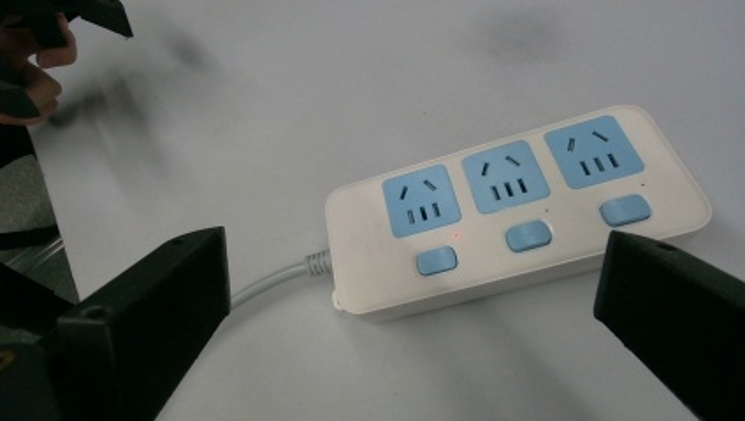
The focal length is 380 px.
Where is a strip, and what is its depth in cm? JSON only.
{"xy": [517, 211], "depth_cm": 17.7}
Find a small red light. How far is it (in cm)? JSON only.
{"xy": [457, 234], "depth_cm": 17.9}
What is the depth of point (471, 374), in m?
0.18
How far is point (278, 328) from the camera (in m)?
0.21
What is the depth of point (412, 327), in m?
0.19
